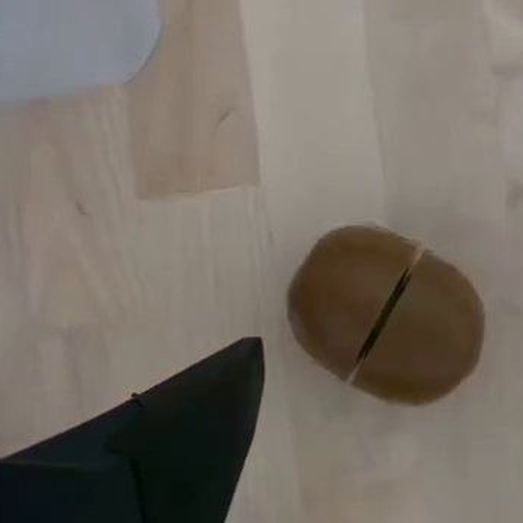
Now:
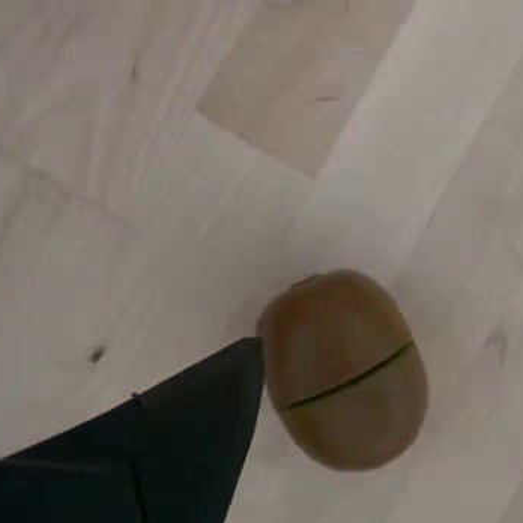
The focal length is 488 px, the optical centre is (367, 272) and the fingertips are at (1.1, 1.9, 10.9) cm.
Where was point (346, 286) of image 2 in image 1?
[333, 246]
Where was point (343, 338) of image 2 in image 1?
[357, 287]
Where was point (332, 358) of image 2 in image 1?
[359, 308]
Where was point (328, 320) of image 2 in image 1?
[336, 281]
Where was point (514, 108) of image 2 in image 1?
out of view
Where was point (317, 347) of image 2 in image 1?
[341, 310]
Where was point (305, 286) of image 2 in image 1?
[304, 270]
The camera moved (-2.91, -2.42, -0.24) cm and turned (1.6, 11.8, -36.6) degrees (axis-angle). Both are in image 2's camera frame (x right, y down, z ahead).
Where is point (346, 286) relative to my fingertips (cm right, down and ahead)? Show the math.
In image 1: (333, 246)
Lens distortion: small
Without the rotation = (333, 246) rotated by (-1.6, -11.8, 36.6) degrees = (255, 211)
Parallax in x = 255 - 346 = -91 px
Pixels from centre = 255 - 367 = -112 px
Depth = (focal length * move right - pixels from centre * move ahead) / parallax = (488 * (-2.91) - (-112) * (-0.24)) / (-91) = (-1420.08 - 26.88) / (-91) = -1446.96 / (-91) = 15.9 cm
Right of the camera = (x - centre x) * depth / focal length = (346 - 367) * 15.9 / 488 = -0.7 cm
Down from the camera = (y - centre y) * depth / focal length = (286 - 272) * 15.9 / 488 = 0.5 cm
Offset = (right, down, depth) - fingertips = (-0.7, 0.5, 15.9) - (1.1, 1.9, 10.9) = (-1.8, -1.4, 5.0) cm
Between the fingers? no
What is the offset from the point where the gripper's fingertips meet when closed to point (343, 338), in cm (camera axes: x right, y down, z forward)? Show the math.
In image 1: (357, 287)
Lens distortion: small
Without the rotation = (357, 287) rotated by (-1.6, -11.8, 36.6) degrees = (250, 259)
Parallax in x = 250 - 343 = -93 px
Pixels from centre = 250 - 367 = -117 px
Depth = (focal length * move right - pixels from centre * move ahead) / parallax = (488 * (-2.91) - (-117) * (-0.24)) / (-93) = (-1420.08 - 28.08) / (-93) = -1448.16 / (-93) = 15.6 cm
Right of the camera = (x - centre x) * depth / focal length = (343 - 367) * 15.6 / 488 = -0.8 cm
Down from the camera = (y - centre y) * depth / focal length = (338 - 272) * 15.6 / 488 = 2.1 cm
Offset = (right, down, depth) - fingertips = (-0.8, 2.1, 15.6) - (1.1, 1.9, 10.9) = (-1.9, 0.2, 4.7) cm
Between the fingers? no
